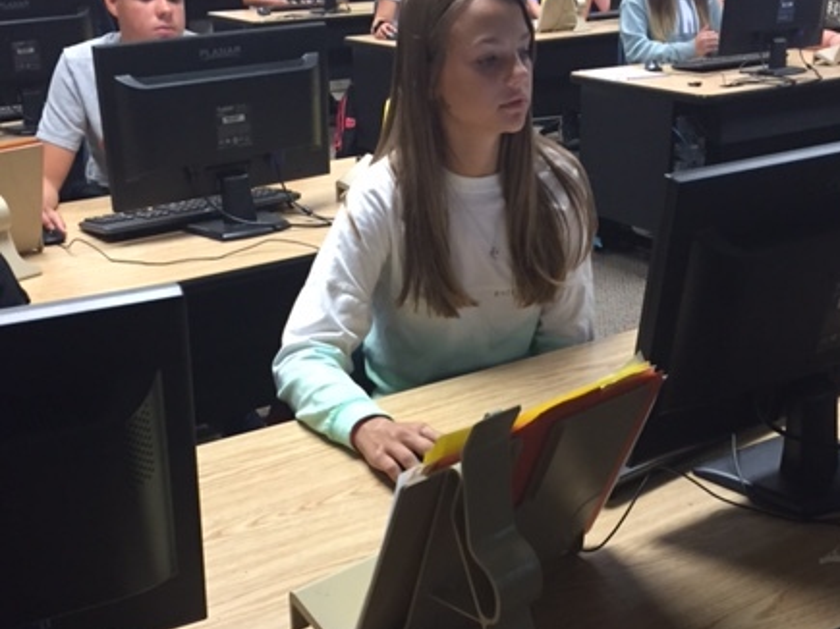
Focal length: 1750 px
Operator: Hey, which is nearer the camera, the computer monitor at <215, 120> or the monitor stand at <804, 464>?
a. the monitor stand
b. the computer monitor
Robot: a
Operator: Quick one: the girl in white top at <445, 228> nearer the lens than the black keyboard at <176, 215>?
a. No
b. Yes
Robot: b
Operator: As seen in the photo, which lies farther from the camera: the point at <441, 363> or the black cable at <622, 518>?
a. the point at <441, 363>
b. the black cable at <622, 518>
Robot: a
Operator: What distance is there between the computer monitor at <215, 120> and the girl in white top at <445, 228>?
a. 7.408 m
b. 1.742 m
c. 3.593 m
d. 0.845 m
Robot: d
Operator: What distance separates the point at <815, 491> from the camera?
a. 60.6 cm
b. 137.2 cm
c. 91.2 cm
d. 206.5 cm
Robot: d
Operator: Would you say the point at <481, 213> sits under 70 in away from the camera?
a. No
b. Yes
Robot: a
